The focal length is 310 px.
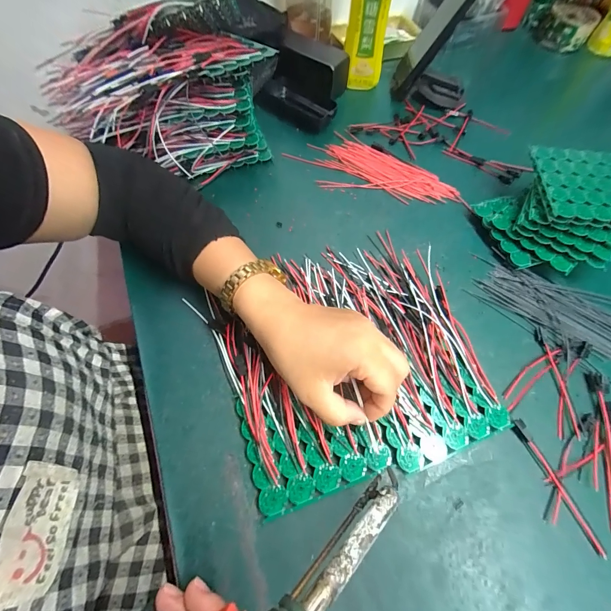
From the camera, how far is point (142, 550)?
268mm

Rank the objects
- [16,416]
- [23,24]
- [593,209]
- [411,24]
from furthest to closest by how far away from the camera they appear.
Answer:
[411,24]
[23,24]
[593,209]
[16,416]

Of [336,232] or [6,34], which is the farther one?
[6,34]

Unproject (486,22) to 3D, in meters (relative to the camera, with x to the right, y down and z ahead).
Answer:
(0.332, -0.518, 0.552)

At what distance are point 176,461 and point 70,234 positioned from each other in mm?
219

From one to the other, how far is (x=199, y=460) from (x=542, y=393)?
30.8 cm

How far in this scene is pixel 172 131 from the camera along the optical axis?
1.224 ft

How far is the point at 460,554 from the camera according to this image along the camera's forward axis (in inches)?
9.07

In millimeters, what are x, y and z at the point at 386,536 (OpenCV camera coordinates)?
(61, 171, 235)

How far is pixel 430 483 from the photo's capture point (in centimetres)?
25.2

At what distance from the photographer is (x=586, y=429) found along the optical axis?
26.7 centimetres

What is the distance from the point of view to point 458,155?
433mm

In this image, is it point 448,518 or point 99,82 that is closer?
point 448,518

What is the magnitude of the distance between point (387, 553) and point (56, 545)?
0.682 feet

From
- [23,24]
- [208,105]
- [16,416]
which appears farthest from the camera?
[23,24]

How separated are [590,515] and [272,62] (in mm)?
616

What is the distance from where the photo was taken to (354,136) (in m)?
0.452

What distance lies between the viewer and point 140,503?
0.281m

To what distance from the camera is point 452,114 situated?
0.472 meters

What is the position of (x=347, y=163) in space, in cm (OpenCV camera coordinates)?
(6.0, -19.8, 43.1)

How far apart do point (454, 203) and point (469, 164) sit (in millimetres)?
80

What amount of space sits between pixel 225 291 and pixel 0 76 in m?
0.542

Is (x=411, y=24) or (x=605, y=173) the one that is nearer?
(x=605, y=173)
